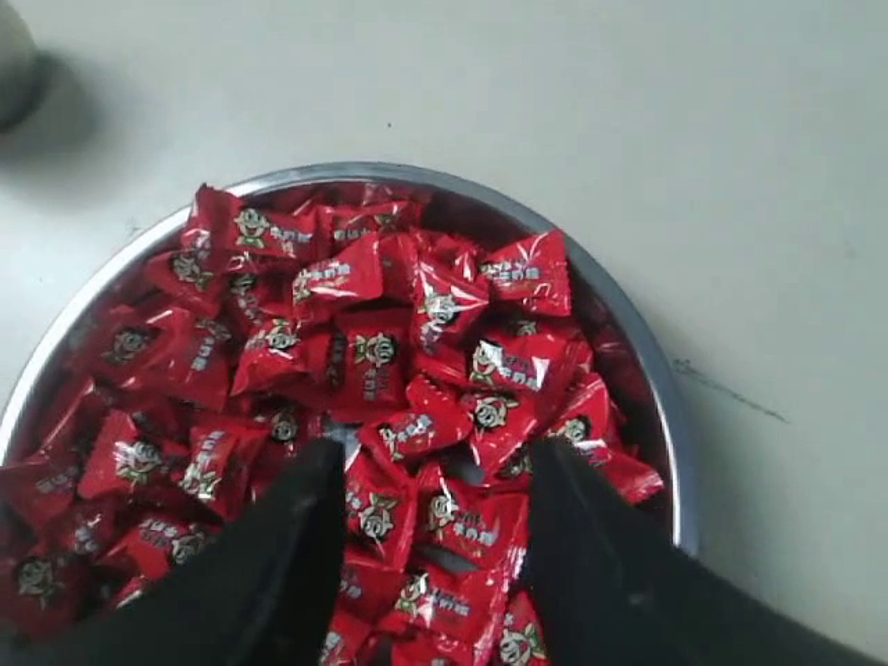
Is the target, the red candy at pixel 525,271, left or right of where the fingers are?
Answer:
The red candy at pixel 525,271? right.
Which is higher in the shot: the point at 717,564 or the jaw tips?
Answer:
The jaw tips are higher in the shot.
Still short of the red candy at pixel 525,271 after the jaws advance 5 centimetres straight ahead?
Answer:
yep
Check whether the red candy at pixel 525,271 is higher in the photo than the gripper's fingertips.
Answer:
Yep.
